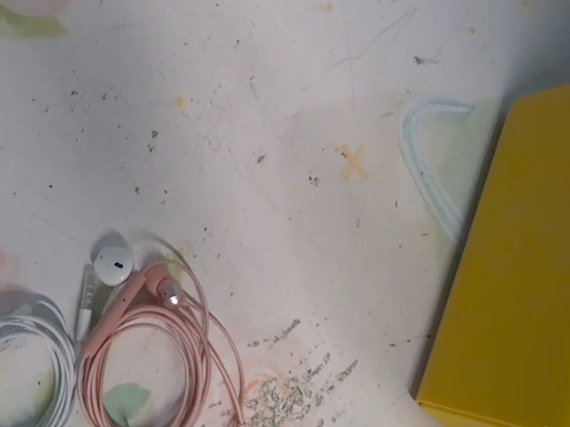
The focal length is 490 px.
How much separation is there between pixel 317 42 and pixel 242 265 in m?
0.12

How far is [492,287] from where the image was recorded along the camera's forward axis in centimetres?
31.5

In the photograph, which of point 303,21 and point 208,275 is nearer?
point 208,275

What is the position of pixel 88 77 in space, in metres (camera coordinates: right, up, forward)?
(-0.083, 0.055, 0.198)

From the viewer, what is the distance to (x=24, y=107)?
178 mm

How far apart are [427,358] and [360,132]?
0.417ft

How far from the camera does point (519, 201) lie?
33.8 cm

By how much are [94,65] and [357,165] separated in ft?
0.53

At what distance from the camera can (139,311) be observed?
0.649 feet

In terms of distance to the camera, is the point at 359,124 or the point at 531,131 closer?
the point at 359,124

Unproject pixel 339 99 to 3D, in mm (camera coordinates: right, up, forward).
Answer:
(25, 59, 300)

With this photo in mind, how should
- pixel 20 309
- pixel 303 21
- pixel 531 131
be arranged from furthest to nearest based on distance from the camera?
pixel 531 131 > pixel 303 21 > pixel 20 309

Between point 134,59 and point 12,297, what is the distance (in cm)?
11.3

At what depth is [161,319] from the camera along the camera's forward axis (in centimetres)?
20.5

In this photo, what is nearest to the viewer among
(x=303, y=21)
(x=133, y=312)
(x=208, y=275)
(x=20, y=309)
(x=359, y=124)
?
(x=20, y=309)

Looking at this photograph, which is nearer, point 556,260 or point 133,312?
point 133,312

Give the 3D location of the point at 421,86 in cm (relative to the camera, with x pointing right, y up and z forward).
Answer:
(7.4, 7.2, 34.6)

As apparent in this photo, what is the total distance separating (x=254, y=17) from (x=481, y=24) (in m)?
0.19

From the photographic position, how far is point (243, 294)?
0.25 meters

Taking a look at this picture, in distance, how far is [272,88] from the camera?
26.8 centimetres

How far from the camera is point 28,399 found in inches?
6.79

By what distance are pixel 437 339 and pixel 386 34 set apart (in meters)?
0.17

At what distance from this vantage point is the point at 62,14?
0.630 ft
